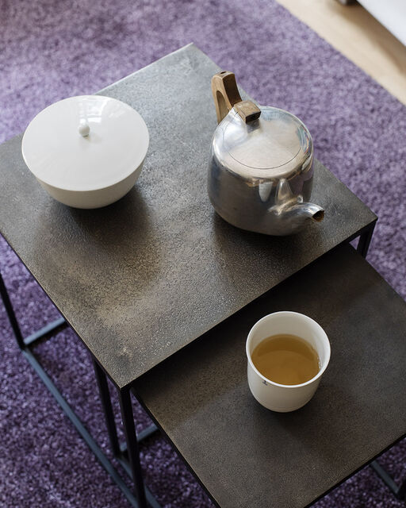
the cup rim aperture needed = 8 centimetres
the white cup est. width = 9 centimetres
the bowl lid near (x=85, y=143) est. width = 15 centimetres
